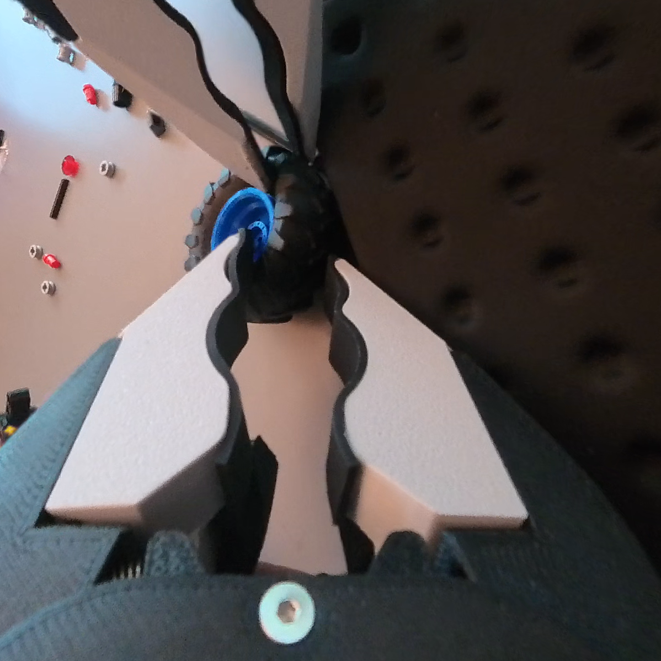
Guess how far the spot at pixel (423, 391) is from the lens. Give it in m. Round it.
0.09

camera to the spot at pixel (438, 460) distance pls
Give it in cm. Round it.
7

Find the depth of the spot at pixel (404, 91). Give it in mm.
121

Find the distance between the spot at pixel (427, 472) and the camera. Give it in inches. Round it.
3

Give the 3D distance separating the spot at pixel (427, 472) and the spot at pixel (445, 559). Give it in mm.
12

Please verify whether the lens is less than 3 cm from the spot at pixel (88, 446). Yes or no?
no

